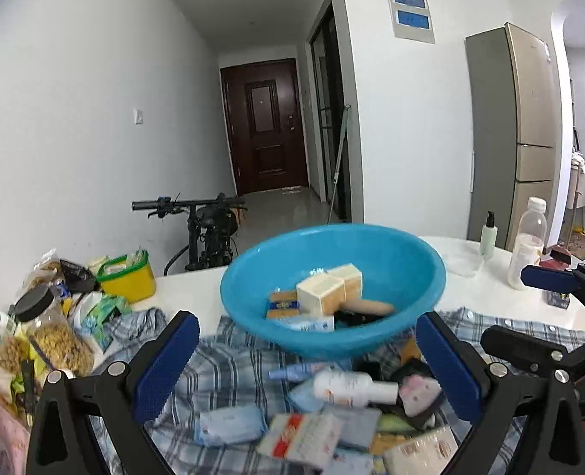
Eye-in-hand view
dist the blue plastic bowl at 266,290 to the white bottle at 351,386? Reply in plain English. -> 27.1 cm or so.
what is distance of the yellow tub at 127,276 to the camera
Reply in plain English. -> 49.1 cm, roughly.
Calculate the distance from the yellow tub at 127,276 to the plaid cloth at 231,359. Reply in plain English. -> Close to 32.4 cm.
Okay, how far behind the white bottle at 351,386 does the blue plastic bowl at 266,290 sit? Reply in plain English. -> I'd say 24.2 cm.
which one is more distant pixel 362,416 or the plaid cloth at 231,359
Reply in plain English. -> The plaid cloth at 231,359, by depth.
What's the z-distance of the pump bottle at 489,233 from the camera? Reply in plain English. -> 47.2 cm.
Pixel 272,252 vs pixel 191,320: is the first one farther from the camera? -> yes
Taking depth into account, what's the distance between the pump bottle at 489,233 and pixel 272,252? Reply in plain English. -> Just about 49.0 cm.
